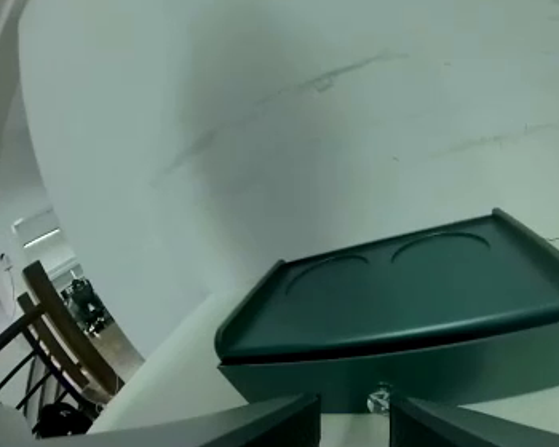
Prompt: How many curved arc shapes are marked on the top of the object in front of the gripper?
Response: Two arcs

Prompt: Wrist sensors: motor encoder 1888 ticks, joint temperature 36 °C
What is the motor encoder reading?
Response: The motor encoder reads 1888 ticks.

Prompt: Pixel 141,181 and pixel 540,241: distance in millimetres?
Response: 660 millimetres.

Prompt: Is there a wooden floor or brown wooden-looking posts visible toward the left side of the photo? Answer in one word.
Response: Yes

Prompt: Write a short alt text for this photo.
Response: A dark green box-like object with a raised rim sits on a white surface in front of a robot's gripper.

